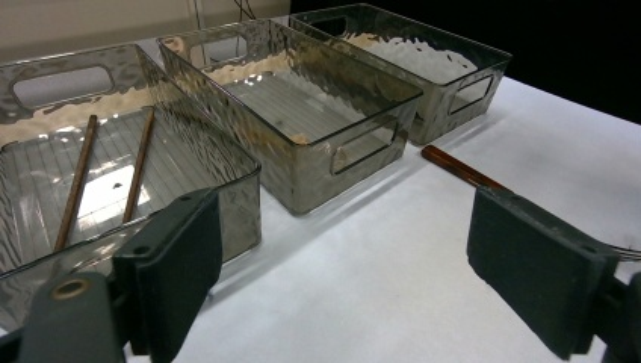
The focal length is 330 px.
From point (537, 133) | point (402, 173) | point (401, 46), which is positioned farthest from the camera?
point (401, 46)

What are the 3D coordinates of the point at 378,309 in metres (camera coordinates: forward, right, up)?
(0.226, 0.040, -0.088)

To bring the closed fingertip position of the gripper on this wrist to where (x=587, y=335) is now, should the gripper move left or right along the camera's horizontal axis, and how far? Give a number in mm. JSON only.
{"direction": "right", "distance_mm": 44}

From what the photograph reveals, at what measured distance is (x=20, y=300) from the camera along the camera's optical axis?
154mm

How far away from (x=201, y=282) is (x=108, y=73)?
357 millimetres

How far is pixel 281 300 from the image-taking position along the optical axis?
0.227 m

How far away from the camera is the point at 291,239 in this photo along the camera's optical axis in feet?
0.872

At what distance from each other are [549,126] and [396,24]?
0.260 m

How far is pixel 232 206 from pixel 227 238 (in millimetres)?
29

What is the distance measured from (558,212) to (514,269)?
0.957 feet

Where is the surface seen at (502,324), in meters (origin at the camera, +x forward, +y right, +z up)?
(0.223, 0.125, -0.098)

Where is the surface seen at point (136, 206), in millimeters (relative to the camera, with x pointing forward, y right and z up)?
(277, -156, -21)

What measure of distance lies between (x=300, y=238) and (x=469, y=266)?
13.5 cm

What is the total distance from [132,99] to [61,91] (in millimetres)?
66

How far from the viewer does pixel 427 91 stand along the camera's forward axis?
333mm

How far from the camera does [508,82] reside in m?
0.517

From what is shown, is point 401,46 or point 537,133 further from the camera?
point 401,46

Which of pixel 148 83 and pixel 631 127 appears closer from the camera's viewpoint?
pixel 148 83

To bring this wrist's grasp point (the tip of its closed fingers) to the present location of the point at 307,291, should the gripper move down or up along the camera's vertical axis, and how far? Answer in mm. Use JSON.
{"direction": "down", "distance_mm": 70}

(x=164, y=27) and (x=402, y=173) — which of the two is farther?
(x=164, y=27)

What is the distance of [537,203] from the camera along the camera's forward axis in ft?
1.039

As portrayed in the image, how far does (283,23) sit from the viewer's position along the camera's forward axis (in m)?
0.471

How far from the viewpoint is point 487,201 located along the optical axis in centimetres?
8.6

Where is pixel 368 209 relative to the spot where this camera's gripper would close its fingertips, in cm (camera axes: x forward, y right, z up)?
(18.4, 3.3, -1.8)

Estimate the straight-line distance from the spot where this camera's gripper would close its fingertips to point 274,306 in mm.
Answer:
140

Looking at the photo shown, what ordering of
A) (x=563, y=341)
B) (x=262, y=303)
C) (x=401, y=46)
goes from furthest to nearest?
(x=401, y=46) > (x=262, y=303) > (x=563, y=341)

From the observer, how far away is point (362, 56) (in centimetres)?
38.2
